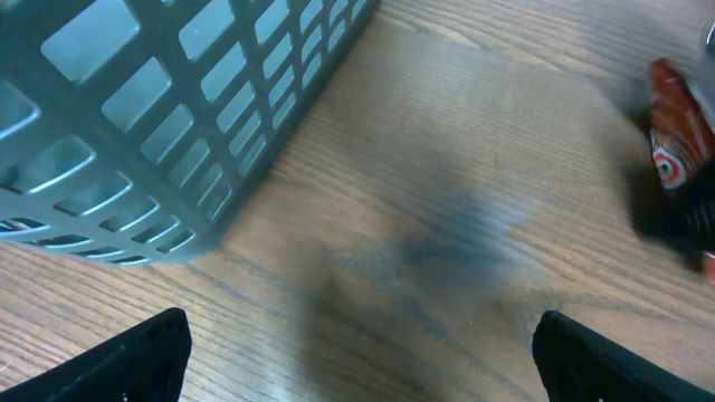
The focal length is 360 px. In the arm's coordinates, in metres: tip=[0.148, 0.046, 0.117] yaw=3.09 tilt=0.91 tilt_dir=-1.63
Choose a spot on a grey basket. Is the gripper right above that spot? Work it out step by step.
Grey basket: at (110, 204)
Going straight down, the gripper lands at: (352, 356)
Gap right in the picture ≈ -0.087 m
Gap up in the picture ≈ 0.043 m
Picture right, in the arm's axes = (cos(yaw), sin(yaw)) = (cos(3.09), sin(3.09)) = (-0.999, 0.052)
Picture up, in the arm's axes = (-sin(yaw), cos(yaw)) = (-0.052, -0.999)
Move = gap right * picture right + gap up * picture up = -0.087 * (-0.999, 0.052) + 0.043 * (-0.052, -0.999) = (0.085, -0.047) m
Target = tip + move = (0.148, 0.046) + (0.085, -0.047) = (0.233, -0.001) m
Length of the move = sqrt(0.085^2 + (-0.047)^2) = 0.097 m
Lined up (within 0.02 m)? 0.097 >= 0.02, so no
